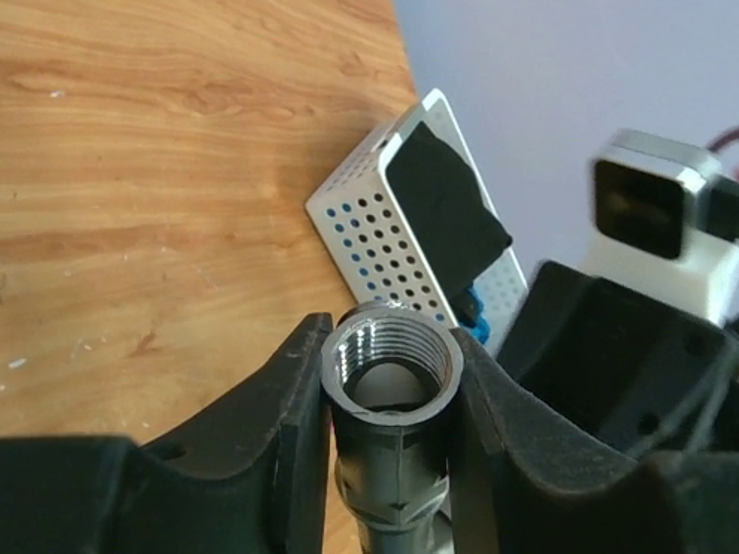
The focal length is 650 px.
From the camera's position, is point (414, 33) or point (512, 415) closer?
point (512, 415)

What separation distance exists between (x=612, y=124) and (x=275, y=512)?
79.6 cm

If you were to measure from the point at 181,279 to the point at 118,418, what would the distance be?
0.096 m

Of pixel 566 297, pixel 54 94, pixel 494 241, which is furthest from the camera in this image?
pixel 494 241

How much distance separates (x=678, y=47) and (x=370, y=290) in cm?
48.8

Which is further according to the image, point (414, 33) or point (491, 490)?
point (414, 33)

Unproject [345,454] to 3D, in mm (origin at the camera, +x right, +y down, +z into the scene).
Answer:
(-5, 36, 132)

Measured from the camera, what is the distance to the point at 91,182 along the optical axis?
14.47 inches

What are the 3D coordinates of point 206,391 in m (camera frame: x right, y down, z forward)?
(-0.101, 0.071, 0.406)

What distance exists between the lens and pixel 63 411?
0.325 m

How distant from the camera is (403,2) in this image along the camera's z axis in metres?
0.885

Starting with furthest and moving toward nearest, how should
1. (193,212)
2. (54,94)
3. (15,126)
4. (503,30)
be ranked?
(503,30)
(193,212)
(54,94)
(15,126)

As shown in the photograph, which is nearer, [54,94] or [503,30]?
[54,94]

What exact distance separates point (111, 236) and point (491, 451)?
13.25 inches

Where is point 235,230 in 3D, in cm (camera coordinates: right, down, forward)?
(-9.5, -3.3, 46.3)

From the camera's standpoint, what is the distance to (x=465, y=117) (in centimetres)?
86.3

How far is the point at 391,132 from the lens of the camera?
55.2cm

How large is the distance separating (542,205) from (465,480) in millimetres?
766

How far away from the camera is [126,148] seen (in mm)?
394

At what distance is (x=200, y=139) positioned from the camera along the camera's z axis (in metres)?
0.453

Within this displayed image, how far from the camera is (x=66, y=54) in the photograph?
14.66 inches

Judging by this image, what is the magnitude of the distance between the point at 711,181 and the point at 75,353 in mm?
305

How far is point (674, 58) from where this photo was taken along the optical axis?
2.410ft
